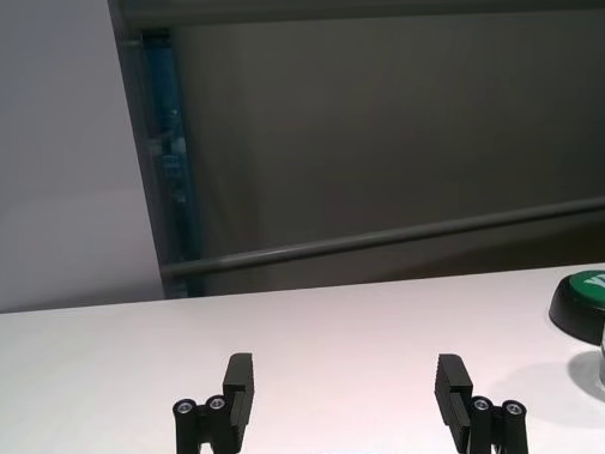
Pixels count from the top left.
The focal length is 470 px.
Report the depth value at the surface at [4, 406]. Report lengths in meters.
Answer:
Around 0.355 meters.
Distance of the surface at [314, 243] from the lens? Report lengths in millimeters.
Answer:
The surface at [314, 243] sits about 823 millimeters away.
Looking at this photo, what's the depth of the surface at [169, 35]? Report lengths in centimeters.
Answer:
The camera is 80.7 centimeters from the surface at [169, 35].
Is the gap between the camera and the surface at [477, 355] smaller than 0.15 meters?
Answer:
No
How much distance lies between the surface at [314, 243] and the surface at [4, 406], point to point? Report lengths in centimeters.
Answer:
About 53.9 centimeters.
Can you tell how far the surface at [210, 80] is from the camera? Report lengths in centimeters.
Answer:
Estimated at 83.6 centimeters.
